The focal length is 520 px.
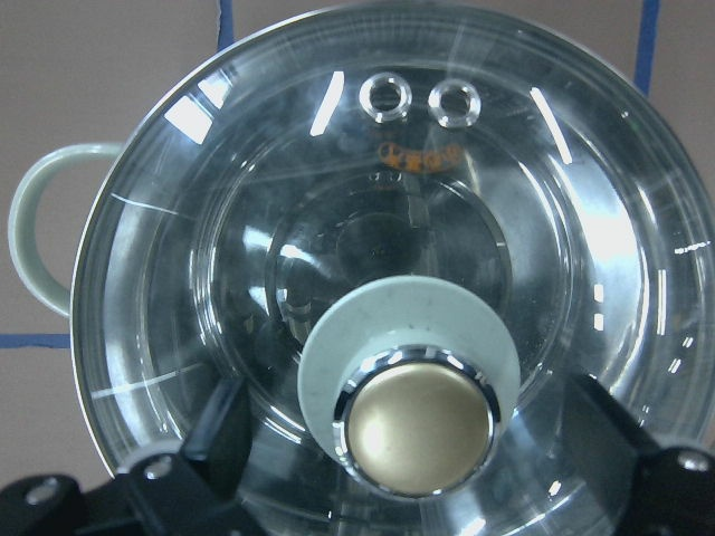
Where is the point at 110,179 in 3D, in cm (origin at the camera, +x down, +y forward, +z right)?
(-2.9, 17.5, -8.6)

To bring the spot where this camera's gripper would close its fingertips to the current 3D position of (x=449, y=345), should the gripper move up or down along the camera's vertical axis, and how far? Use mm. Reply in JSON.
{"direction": "up", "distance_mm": 18}

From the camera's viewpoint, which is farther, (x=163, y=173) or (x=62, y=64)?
(x=62, y=64)

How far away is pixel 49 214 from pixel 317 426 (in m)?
0.251

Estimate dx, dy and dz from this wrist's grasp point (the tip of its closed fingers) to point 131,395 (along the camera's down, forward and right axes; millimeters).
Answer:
(10, 37, -100)

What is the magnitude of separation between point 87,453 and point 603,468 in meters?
0.345

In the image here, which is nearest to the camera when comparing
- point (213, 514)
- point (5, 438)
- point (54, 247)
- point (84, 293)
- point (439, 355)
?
point (213, 514)

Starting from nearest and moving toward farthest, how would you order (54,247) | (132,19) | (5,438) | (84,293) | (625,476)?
(625,476) < (84,293) < (132,19) < (54,247) < (5,438)

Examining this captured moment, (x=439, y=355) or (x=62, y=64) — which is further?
(x=62, y=64)

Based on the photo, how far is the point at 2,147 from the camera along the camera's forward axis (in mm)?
304

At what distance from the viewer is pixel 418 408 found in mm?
132

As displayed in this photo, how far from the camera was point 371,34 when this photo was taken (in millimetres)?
164

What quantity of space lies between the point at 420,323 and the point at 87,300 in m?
0.121

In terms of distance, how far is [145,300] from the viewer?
19.9 cm

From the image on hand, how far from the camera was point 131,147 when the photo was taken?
0.569 ft

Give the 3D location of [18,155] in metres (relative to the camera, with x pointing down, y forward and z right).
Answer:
(-0.065, 0.306, -0.204)

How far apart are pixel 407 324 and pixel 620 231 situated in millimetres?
105

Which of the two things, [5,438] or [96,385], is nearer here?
[96,385]

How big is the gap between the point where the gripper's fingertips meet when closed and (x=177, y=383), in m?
0.105

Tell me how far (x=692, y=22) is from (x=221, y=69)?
27.3 cm

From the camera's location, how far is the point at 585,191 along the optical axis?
196 mm

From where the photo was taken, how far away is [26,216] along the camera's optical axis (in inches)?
7.62

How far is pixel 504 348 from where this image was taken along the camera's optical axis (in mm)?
148

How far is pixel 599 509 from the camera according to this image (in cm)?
20.8

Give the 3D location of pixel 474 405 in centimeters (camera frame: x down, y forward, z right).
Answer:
(3.5, 13.2, 2.7)

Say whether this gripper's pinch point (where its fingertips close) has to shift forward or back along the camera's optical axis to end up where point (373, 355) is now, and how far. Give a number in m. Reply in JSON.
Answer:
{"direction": "back", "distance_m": 0.023}

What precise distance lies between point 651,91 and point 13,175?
377 mm
